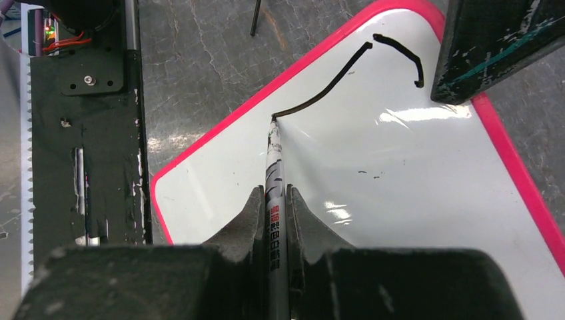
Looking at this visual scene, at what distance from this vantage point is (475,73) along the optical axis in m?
0.109

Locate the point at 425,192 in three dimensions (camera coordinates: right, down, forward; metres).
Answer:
(0.069, 0.015, 0.137)

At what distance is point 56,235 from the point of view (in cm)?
30.1

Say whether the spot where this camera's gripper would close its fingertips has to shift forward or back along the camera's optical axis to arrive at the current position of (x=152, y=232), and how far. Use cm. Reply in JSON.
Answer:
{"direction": "forward", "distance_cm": 16.1}

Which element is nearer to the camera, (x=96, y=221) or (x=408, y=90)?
(x=408, y=90)

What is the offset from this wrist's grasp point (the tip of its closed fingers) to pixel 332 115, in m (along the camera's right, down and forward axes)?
(0.029, -0.042, 0.008)

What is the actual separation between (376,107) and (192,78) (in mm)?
248

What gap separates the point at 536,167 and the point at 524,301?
289 millimetres

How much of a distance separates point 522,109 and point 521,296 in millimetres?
309

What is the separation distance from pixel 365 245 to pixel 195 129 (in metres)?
0.231

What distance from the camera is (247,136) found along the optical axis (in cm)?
19.6

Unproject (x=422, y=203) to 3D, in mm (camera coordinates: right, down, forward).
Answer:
(68, 20, 138)

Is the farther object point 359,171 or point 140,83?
point 140,83

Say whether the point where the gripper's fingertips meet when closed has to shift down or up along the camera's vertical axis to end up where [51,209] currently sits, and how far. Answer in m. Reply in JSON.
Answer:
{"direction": "down", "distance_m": 0.034}

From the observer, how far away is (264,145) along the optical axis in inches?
7.48

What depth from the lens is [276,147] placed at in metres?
0.161

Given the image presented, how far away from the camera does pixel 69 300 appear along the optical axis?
0.031 m

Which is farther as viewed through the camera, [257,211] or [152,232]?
[152,232]

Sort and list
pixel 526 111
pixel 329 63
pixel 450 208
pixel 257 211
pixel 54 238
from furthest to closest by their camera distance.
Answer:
1. pixel 526 111
2. pixel 54 238
3. pixel 329 63
4. pixel 450 208
5. pixel 257 211

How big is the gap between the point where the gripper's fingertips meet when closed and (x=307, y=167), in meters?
0.032

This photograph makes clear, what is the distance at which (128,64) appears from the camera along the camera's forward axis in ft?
1.070

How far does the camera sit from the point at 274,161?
15.4 cm

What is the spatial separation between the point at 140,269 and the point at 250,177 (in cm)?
17.1

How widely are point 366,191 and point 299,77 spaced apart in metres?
0.074

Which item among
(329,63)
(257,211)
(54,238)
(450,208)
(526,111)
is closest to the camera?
(257,211)

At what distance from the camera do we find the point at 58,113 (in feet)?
1.032

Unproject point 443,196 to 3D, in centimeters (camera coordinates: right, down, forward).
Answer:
(7.5, 1.6, 13.2)
